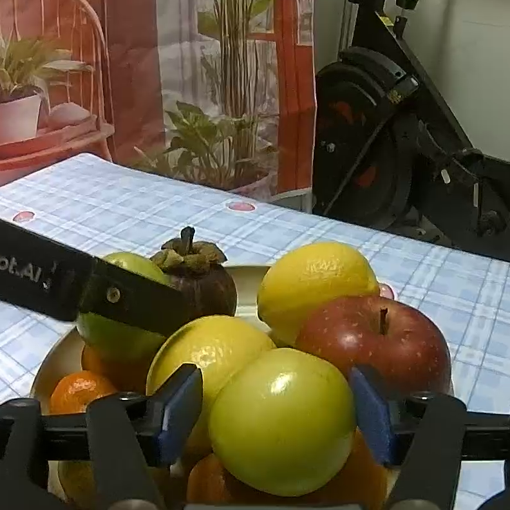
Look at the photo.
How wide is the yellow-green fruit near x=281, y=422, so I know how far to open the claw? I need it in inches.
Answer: The yellow-green fruit near x=281, y=422 measures 1.6 inches across.
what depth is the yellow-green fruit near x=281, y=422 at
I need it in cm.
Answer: Along the camera's viewing axis, the yellow-green fruit near x=281, y=422 is 12.0 centimetres out.
